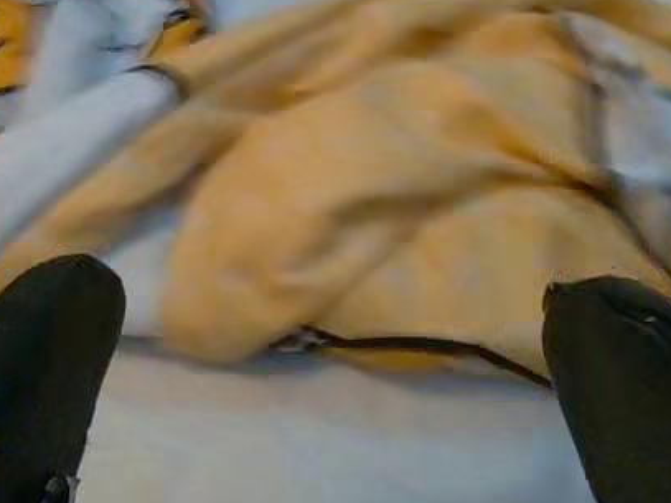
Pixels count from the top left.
lens-to-bunched cloth at (401, 210) distance: 26.2 cm
lens-to-pixel (249, 485) distance: 27.0 cm
pixel (478, 109) depth (from camera): 27.5 cm
estimated depth of pixel (65, 180): 26.8 cm
pixel (75, 215) distance from viewpoint: 26.8 cm
pixel (388, 294) distance from viewpoint: 25.8 cm
pixel (376, 108) z distance from camera: 27.5 cm
3D distance between pixel (75, 215) and the bunched cloth at (401, 210): 13.1 cm
